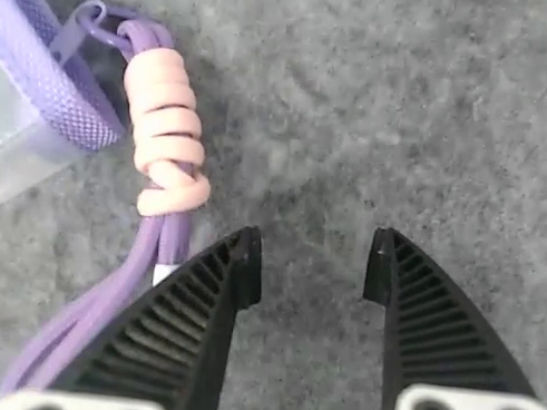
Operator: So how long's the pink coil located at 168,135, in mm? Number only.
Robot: 40
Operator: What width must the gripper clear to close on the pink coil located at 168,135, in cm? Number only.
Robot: 1.6
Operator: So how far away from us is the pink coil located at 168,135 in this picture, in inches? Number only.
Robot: 4.7
